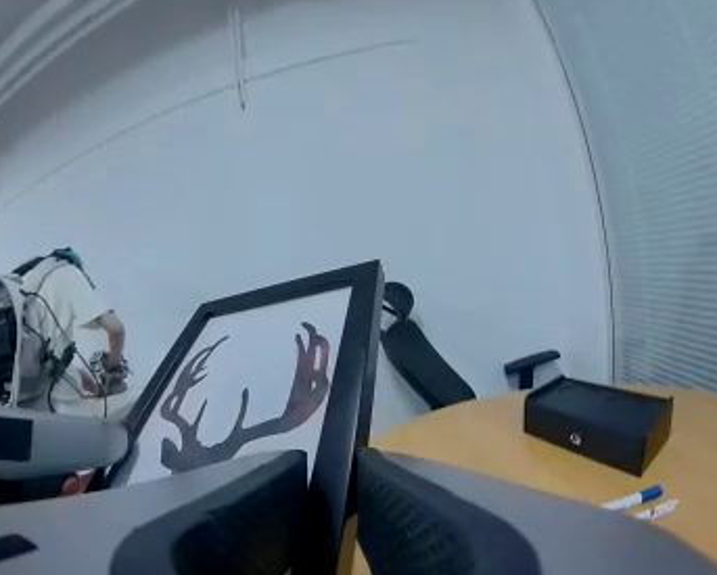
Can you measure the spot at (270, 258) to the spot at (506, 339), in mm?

1223 millimetres

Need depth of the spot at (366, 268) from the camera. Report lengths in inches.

6.8 inches

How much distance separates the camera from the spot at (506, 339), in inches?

57.4 inches

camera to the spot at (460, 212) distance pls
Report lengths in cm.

143.9 centimetres

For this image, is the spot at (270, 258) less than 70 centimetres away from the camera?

nope

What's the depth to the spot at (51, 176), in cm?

158.5 centimetres

